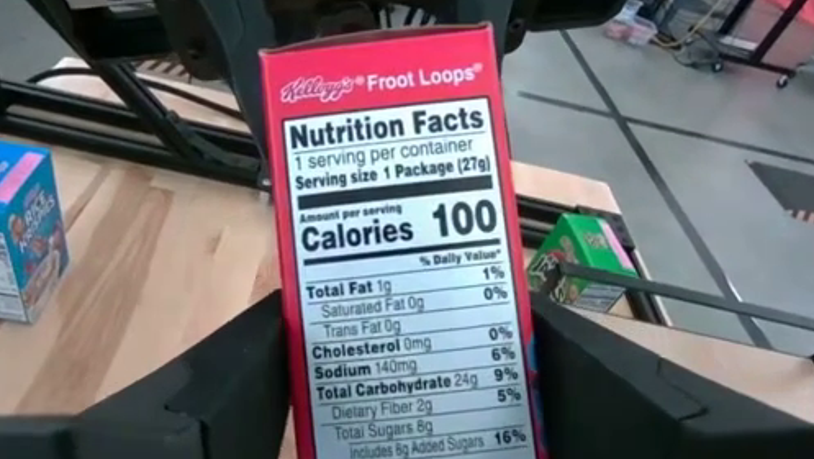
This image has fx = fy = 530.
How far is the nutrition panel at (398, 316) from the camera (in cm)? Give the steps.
Real size ≈ 3.6 cm
Edge pixels: (304, 325), (516, 305)
Size in the image = sqrt((516 - 304)^2 + (325 - 305)^2) = 213 px
Depth = focal length * real size / size in the image = 530 * 3.6 / 213 = 9.0 cm
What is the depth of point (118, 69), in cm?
51.4
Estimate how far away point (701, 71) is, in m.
3.82
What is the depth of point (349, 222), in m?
0.09
